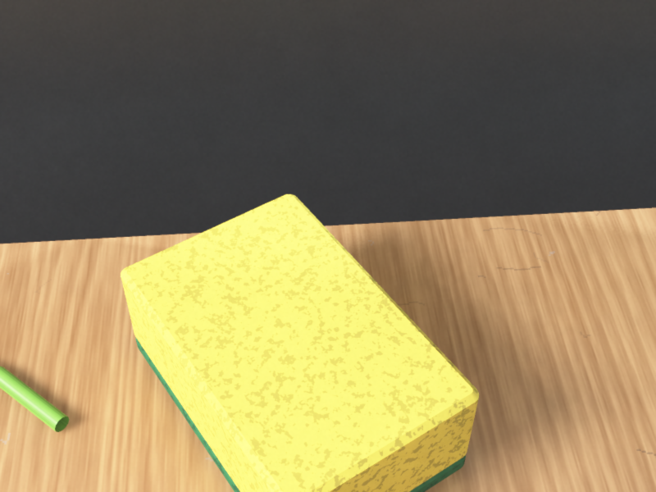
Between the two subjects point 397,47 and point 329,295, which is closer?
point 329,295

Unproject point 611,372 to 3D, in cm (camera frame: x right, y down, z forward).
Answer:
(9.7, 4.4, 32.5)

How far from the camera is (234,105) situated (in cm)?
43.5

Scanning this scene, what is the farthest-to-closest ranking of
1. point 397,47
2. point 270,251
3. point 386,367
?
point 397,47 > point 270,251 > point 386,367

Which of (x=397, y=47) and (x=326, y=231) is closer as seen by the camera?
(x=326, y=231)

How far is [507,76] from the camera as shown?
435 mm

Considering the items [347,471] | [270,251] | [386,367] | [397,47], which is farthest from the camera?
[397,47]

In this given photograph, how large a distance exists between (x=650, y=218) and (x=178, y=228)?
23.6 centimetres

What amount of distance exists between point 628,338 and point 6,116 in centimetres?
28.5

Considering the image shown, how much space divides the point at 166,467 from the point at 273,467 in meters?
0.06

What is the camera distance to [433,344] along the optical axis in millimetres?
283

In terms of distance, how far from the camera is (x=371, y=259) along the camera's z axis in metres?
0.36

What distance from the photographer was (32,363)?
326mm

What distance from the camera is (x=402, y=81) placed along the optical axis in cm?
43.3

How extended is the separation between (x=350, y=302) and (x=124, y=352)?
8.8 centimetres

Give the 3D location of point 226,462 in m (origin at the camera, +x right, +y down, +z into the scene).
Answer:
(-0.030, 0.065, 0.283)

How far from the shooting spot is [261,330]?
0.936ft

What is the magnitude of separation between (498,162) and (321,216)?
9.5 centimetres

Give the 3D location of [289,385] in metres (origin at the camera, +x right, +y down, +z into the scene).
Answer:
(-0.011, 0.040, 0.272)

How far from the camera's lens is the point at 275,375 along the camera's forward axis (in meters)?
0.27

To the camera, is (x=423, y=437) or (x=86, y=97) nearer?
(x=423, y=437)

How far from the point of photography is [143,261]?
304 mm

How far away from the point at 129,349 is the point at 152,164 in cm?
14.8
